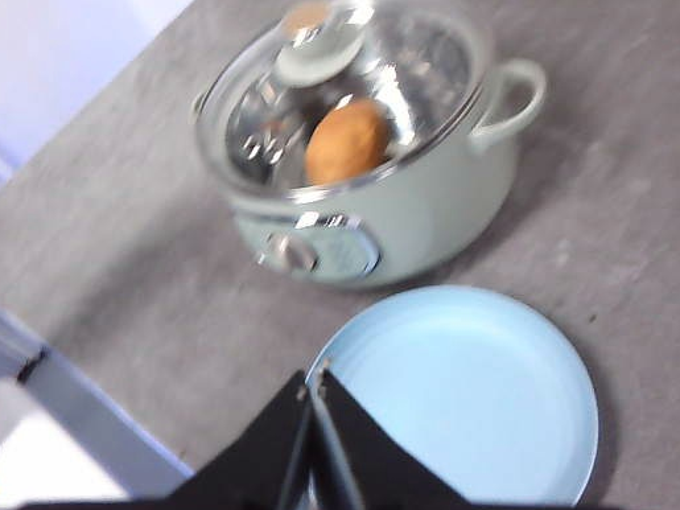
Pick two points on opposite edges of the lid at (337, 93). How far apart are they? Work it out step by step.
Real size ≈ 22.6 cm
Opposite edges: (220, 175), (466, 5)
Size in pixels = √((466 - 220)² + (175 - 5)²) = 299 px
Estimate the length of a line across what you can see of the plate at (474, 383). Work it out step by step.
Real size ≈ 18.7 cm
Opposite edges: (375, 304), (589, 475)
Size in pixels = √((589 - 375)² + (475 - 304)²) = 274 px
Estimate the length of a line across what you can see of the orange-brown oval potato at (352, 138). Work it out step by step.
Real size ≈ 6.8 cm
Opposite edges: (307, 152), (386, 128)
Size in pixels = √((386 - 307)² + (152 - 128)²) = 83 px
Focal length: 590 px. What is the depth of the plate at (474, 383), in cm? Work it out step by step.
Depth = focal length × real size / size in pixels = 590 × 18.7 / 274 = 40.3 cm
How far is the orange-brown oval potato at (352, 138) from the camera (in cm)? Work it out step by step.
Depth = focal length × real size / size in pixels = 590 × 6.8 / 83 = 48.3 cm
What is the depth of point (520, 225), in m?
0.491
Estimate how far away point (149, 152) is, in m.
0.751
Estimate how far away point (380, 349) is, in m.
0.461
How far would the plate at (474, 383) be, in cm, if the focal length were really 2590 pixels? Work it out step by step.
Depth = focal length × real size / size in pixels = 2590 × 18.7 / 274 = 176.8 cm
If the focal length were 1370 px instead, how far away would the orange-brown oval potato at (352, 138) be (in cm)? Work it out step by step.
Depth = focal length × real size / size in pixels = 1370 × 6.8 / 83 = 112.2 cm
